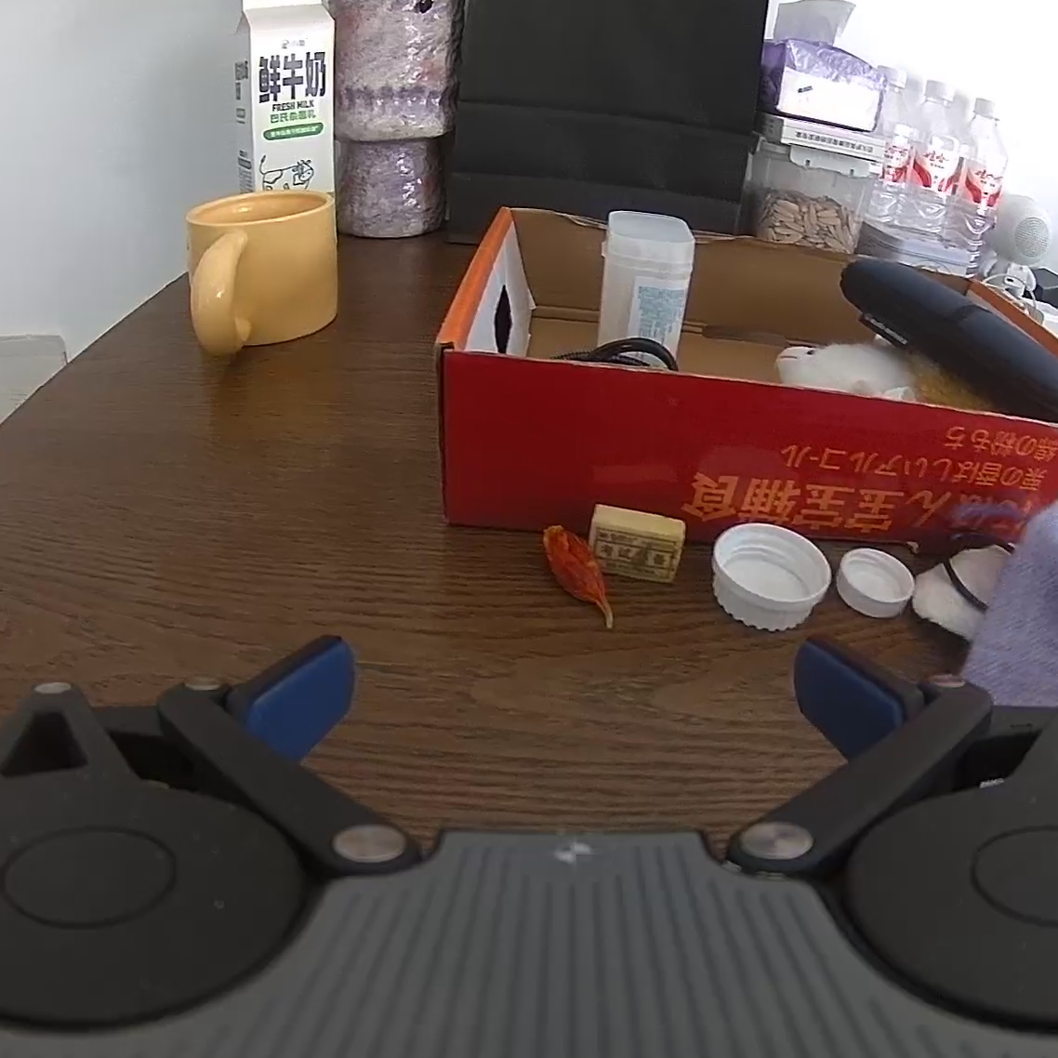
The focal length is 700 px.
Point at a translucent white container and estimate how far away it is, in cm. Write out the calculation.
Pixel: (650, 250)
Edge pixels: (604, 275), (687, 286)
Size in pixels = sqrt((687 - 604)**2 + (286 - 275)**2) = 84 px
Physical size ~ 4.2 cm
Distance = focal length * physical size / size in pixels = 700 * 4.2 / 84 = 35.0 cm
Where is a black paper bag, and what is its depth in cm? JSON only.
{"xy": [614, 23], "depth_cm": 49.8}
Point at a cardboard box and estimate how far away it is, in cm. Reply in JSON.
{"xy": [541, 439], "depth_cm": 23.3}
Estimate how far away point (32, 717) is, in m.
0.067
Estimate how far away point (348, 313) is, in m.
0.432
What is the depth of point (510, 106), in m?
0.536
